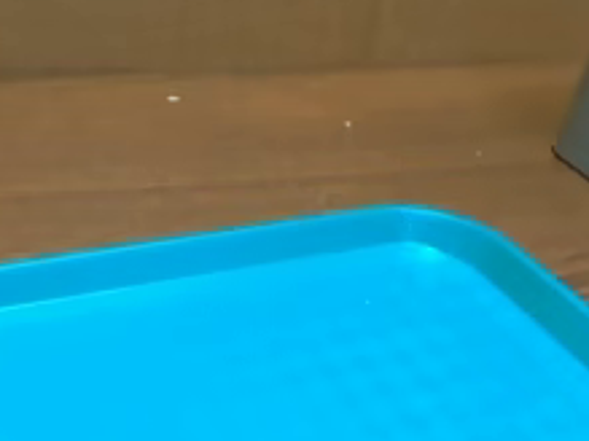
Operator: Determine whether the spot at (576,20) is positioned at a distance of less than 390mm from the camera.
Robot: No
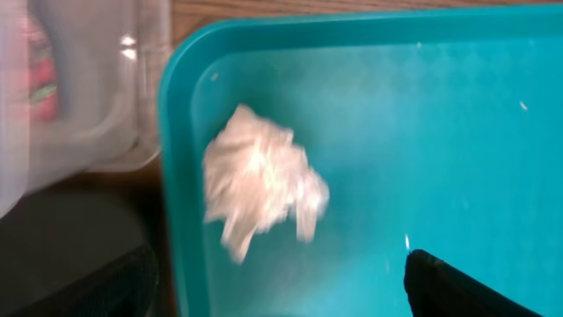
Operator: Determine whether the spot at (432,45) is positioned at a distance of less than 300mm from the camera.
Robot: Yes
